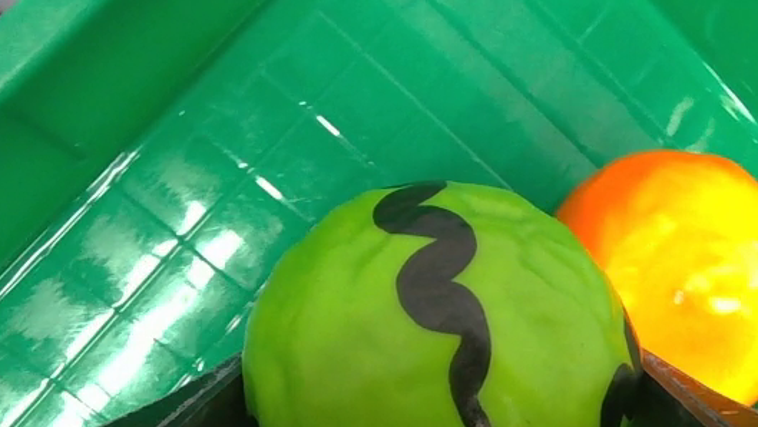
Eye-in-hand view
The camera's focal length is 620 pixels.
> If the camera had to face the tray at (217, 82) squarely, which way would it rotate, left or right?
left
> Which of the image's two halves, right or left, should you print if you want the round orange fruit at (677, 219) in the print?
right
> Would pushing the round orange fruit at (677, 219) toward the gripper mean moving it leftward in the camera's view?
yes
